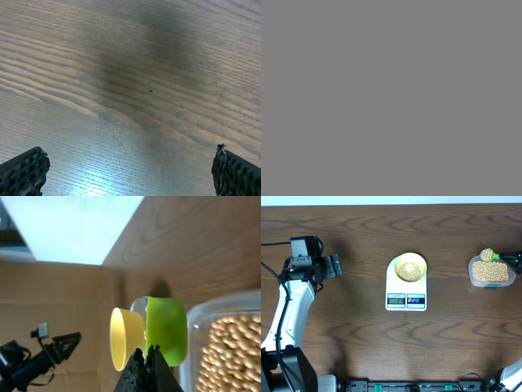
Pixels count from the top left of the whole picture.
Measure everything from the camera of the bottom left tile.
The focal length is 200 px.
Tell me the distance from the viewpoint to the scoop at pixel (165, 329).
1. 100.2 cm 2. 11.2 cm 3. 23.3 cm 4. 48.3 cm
2
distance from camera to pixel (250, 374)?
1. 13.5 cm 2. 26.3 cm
1
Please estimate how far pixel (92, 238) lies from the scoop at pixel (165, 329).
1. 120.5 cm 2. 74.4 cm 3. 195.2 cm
2
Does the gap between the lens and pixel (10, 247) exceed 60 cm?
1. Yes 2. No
1
